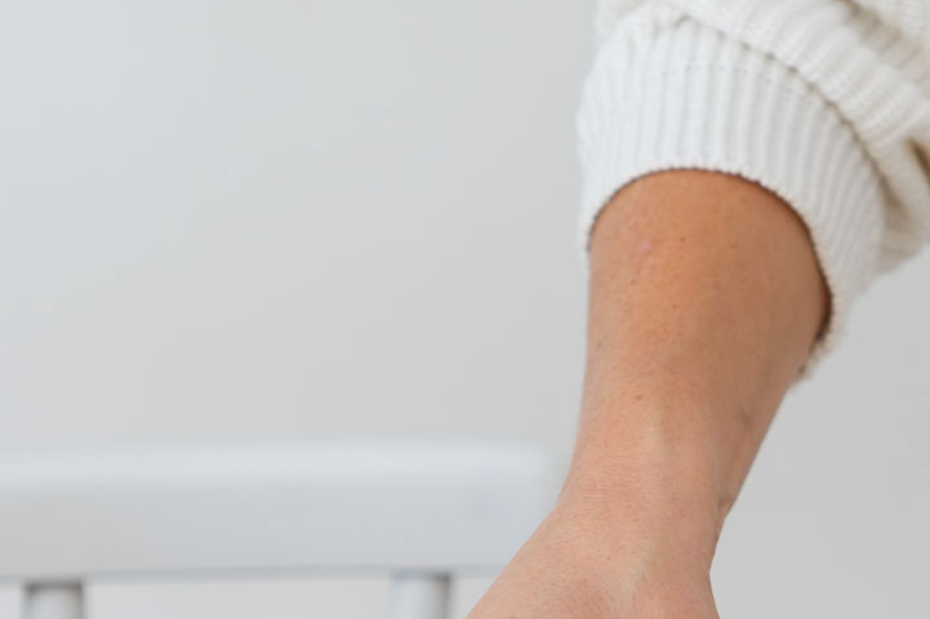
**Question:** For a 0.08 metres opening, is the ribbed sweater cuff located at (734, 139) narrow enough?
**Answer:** No

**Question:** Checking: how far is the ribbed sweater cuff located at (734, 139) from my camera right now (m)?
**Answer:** Approximately 1.014 metres.

